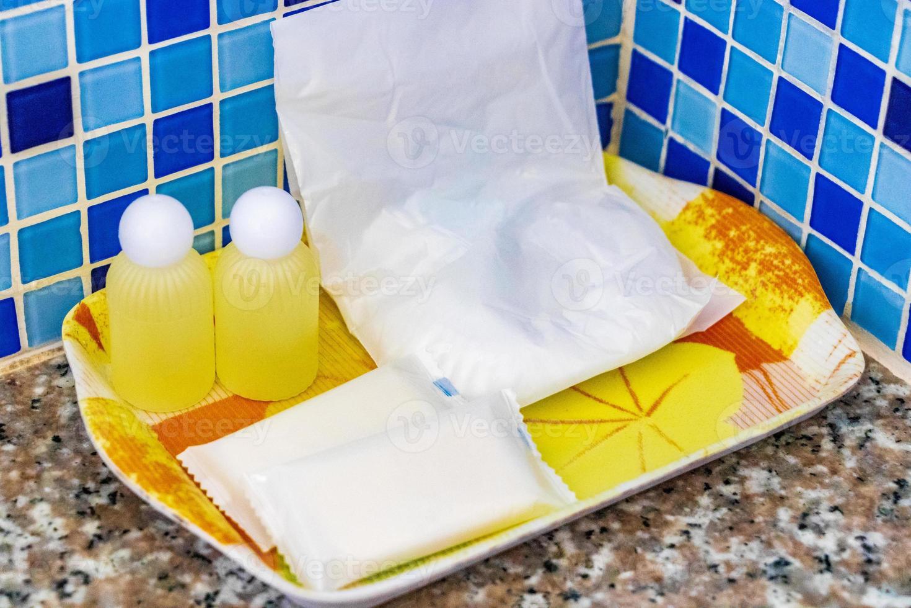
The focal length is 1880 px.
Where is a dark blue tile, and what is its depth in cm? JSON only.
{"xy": [858, 85], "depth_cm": 59.3}
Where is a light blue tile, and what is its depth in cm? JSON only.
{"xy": [846, 151], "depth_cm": 60.5}
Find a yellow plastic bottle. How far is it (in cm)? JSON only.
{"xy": [159, 309], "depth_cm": 56.7}
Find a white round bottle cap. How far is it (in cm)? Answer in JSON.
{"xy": [156, 231], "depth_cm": 54.4}
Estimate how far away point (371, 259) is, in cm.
61.6
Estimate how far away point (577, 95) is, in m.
0.649
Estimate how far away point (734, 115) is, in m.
0.646
